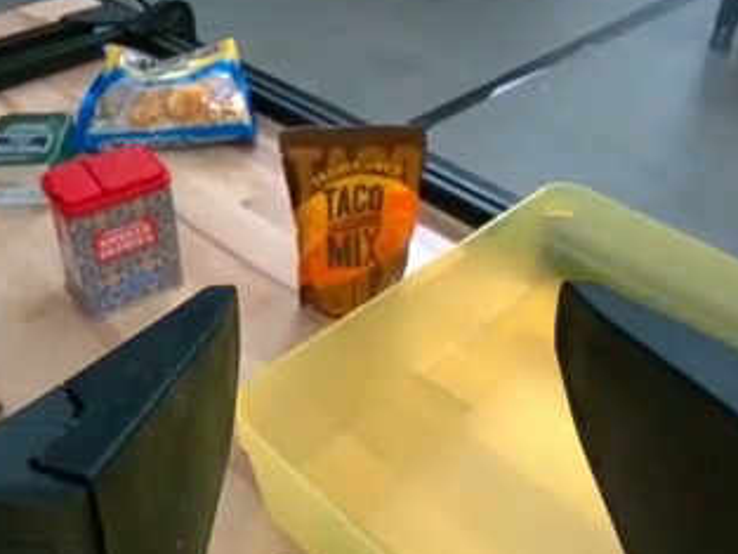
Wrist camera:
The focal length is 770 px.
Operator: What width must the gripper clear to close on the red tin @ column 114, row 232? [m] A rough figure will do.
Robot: 0.07 m
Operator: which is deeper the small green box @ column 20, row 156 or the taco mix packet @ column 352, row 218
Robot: the small green box
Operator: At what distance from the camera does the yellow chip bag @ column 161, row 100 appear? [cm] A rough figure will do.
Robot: 61 cm
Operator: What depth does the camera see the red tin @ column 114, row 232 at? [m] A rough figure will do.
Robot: 0.43 m
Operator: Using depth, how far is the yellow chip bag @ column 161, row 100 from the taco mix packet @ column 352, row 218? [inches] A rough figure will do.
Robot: 10 in
